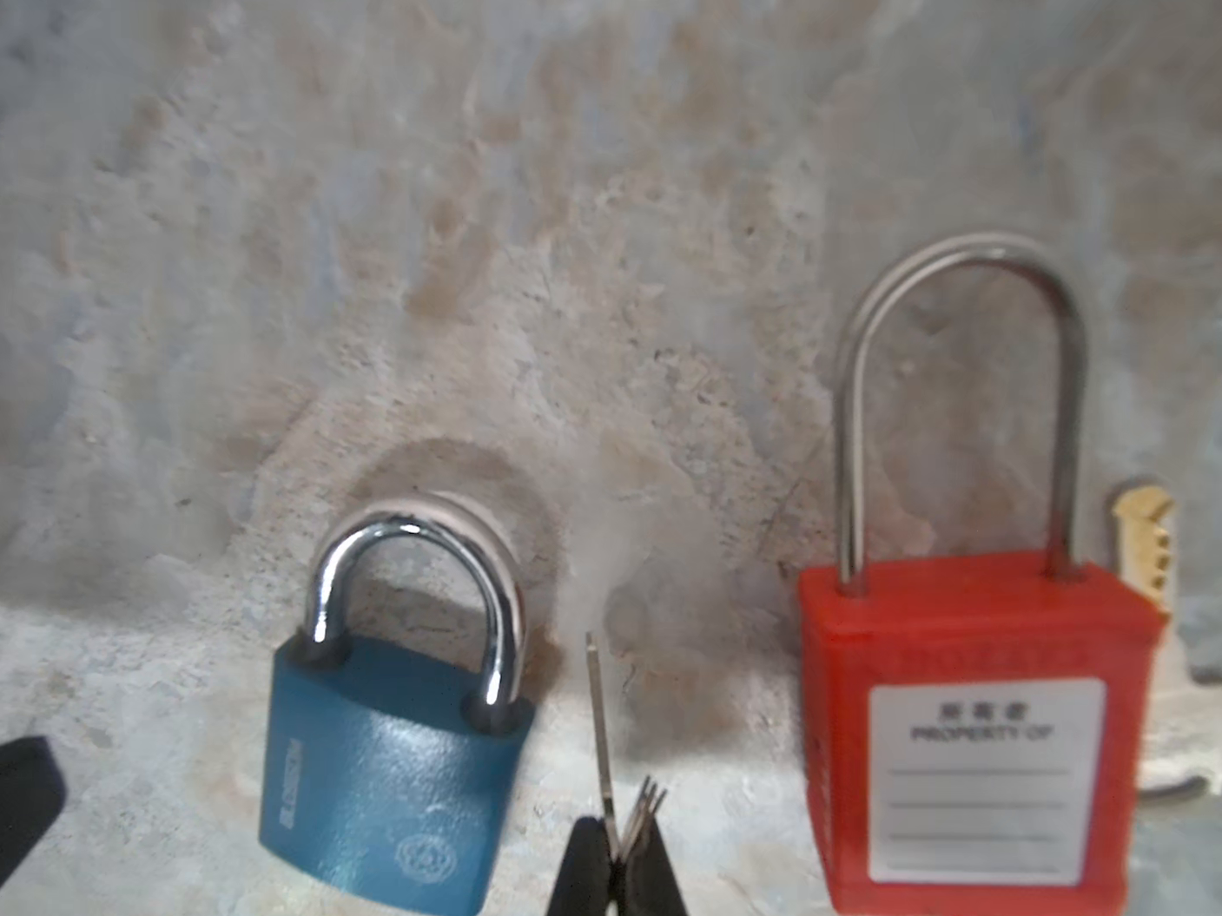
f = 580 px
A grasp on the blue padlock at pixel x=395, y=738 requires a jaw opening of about 4 centimetres.
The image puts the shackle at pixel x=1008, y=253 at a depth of 8 centimetres.
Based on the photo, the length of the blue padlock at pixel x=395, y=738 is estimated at 7 centimetres.
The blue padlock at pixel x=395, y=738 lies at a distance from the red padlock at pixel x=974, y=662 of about 8 centimetres.
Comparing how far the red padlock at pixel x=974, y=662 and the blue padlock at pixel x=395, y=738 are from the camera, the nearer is the red padlock.
